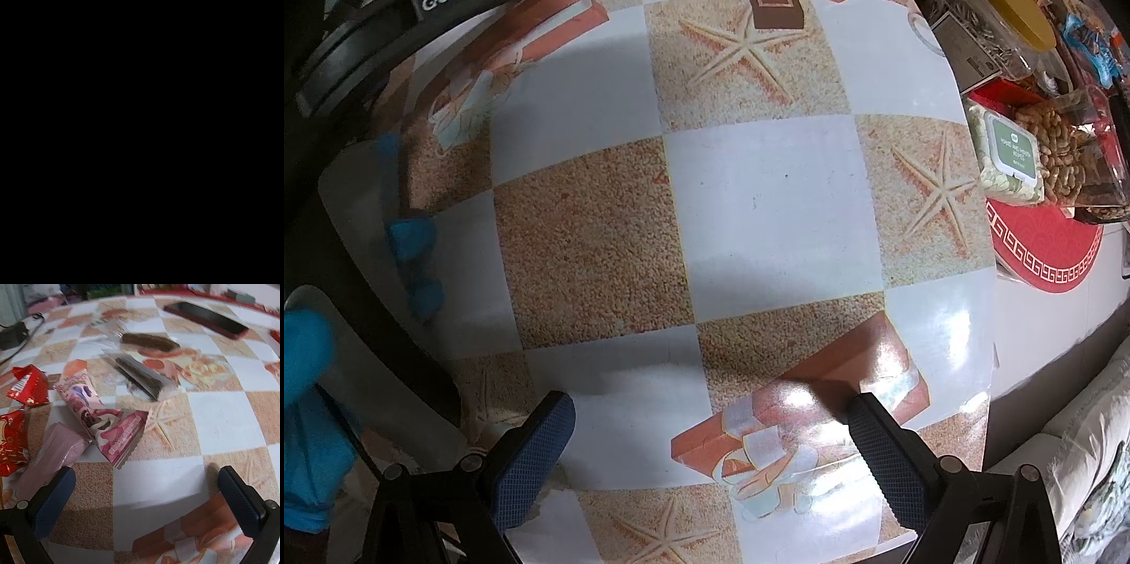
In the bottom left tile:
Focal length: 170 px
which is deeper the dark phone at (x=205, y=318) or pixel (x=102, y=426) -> Of the dark phone at (x=205, y=318) and pixel (x=102, y=426), the one farther from the camera is the dark phone at (x=205, y=318).
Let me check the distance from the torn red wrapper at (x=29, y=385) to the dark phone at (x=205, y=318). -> The Euclidean distance from the torn red wrapper at (x=29, y=385) to the dark phone at (x=205, y=318) measures 27.9 cm.
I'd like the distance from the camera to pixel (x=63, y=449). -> The z-distance from the camera to pixel (x=63, y=449) is 10.6 cm.
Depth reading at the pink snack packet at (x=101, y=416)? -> From where the picture was taken, the pink snack packet at (x=101, y=416) is about 11.0 cm away.
